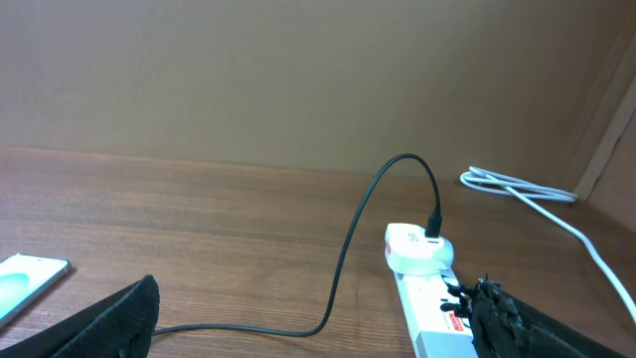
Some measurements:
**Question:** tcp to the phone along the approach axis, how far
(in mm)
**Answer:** about 178 mm

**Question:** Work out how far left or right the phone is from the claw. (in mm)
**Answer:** left: 286 mm

